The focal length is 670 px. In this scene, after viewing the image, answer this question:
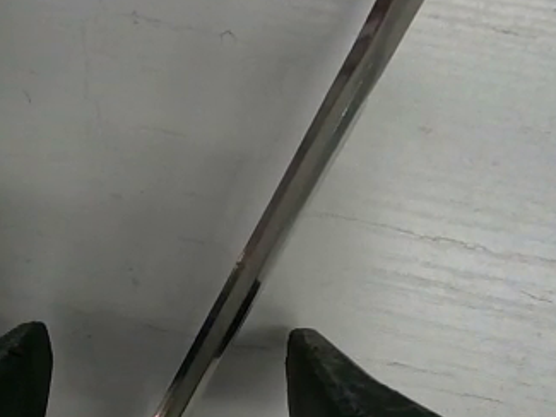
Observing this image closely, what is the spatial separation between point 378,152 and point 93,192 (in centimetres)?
6.1

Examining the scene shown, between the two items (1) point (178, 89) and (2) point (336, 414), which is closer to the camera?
(2) point (336, 414)

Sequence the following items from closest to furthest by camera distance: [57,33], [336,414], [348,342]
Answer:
[336,414], [57,33], [348,342]

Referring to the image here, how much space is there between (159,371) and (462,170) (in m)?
0.08

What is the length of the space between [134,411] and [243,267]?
47mm

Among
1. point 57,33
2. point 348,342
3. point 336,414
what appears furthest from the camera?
point 348,342

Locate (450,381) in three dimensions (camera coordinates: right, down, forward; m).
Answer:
(0.040, 0.041, 0.161)

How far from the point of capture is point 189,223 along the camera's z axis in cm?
14.7

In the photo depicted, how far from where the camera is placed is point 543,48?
0.462 feet

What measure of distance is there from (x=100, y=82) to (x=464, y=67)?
0.240ft

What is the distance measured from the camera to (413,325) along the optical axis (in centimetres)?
15.6

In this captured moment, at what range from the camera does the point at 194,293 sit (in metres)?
0.15

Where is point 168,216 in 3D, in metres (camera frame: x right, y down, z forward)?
(-0.024, 0.002, 0.146)

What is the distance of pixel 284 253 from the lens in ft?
0.49

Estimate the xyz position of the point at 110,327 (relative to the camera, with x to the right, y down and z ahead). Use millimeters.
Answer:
(-39, 28, 153)

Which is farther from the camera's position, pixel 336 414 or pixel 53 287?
pixel 53 287

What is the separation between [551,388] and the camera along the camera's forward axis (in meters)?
0.16

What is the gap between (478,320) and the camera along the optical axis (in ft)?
0.51

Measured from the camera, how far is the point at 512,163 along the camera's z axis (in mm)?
147

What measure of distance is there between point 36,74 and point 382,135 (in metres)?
0.07

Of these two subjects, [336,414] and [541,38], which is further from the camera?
[541,38]

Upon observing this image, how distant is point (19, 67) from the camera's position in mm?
136

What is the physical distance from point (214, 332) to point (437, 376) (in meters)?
0.05
